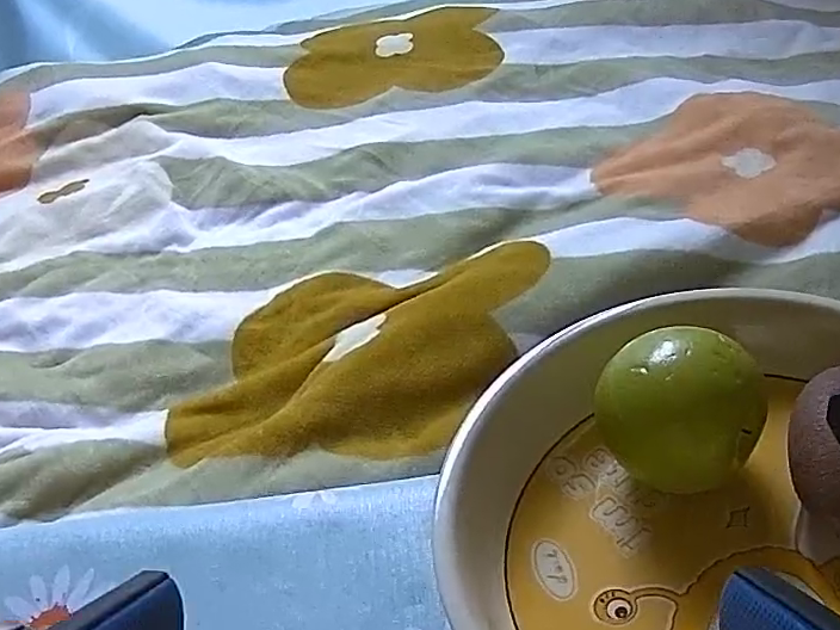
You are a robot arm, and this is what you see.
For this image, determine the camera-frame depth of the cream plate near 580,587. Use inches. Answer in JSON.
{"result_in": 10.5}
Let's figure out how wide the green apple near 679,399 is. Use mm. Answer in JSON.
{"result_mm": 53}
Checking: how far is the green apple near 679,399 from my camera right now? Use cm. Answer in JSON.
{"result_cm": 26.5}
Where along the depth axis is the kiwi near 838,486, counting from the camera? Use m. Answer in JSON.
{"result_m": 0.251}
